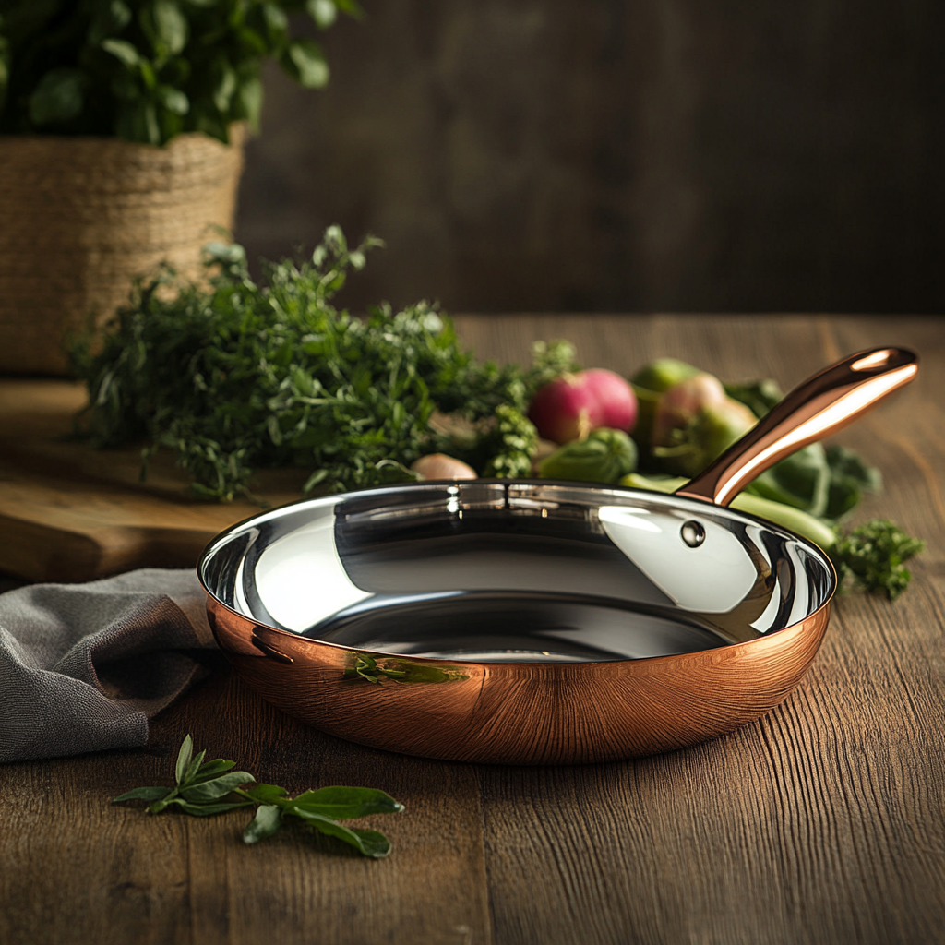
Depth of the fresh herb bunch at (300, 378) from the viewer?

approx. 87.2 cm

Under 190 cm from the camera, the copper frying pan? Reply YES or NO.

YES

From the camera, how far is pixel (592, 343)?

approx. 125.7 cm

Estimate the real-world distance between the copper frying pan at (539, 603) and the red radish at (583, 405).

approx. 23.4 cm

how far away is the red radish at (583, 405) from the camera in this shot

approx. 99.3 cm

